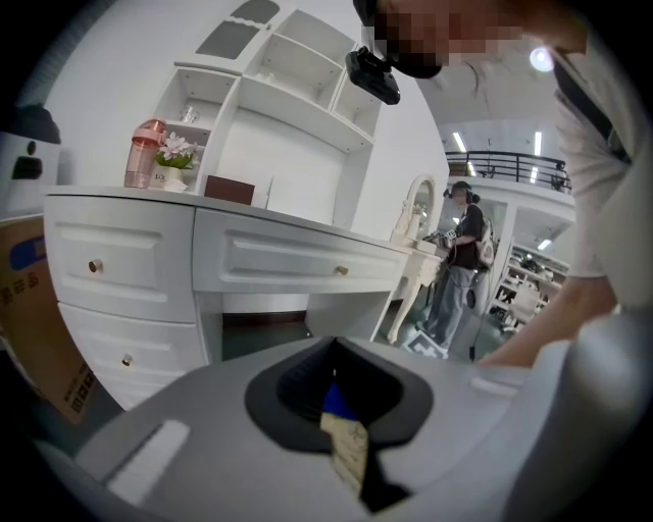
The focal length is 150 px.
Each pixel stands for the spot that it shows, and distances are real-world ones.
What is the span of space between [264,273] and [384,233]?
1225 millimetres

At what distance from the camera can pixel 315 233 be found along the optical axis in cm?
30.7

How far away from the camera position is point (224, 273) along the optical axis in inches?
9.43

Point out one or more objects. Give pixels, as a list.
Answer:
- person [459,266]

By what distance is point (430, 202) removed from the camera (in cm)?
159.5

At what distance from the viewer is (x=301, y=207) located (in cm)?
84.1

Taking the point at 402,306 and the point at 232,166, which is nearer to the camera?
the point at 232,166

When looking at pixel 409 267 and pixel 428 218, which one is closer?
pixel 409 267

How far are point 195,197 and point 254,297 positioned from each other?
827 mm

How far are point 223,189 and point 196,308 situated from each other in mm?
519

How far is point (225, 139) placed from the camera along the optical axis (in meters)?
0.538

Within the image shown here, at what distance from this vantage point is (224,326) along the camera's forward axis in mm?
821

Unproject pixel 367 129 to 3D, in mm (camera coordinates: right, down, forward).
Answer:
(211, -750, 714)

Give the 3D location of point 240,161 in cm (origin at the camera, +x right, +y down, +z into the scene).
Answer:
(-44.9, -48.9, 61.8)

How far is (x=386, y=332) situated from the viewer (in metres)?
1.244

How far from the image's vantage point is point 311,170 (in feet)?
2.680

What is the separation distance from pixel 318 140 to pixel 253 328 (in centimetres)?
125.7

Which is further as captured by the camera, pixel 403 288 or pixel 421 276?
pixel 403 288
